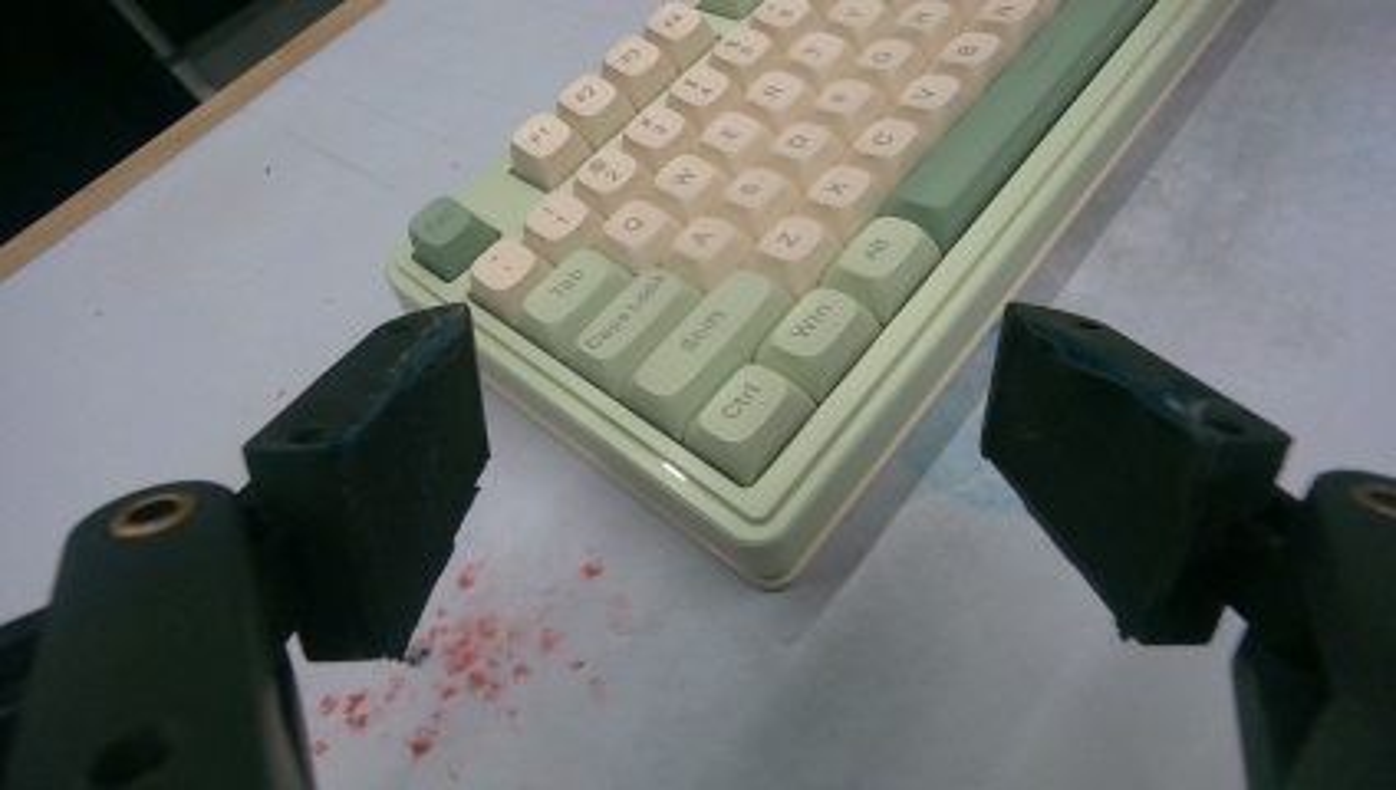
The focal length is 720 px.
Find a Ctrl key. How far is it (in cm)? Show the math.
Pixel: (758, 409)
Edge pixels: (714, 463), (783, 380)
Apparent size = sqrt((783 - 714)^2 + (463 - 380)^2) = 108 px
Real size: about 2.1 cm
Depth = focal length * real size / apparent size = 720 * 2.1 / 108 = 14.0 cm
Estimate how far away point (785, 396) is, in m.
0.14
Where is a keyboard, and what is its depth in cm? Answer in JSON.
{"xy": [739, 248], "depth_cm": 16.8}
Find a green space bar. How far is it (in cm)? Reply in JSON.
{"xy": [953, 185], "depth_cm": 16.1}
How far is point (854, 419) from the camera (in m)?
0.14
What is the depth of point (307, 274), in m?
0.26
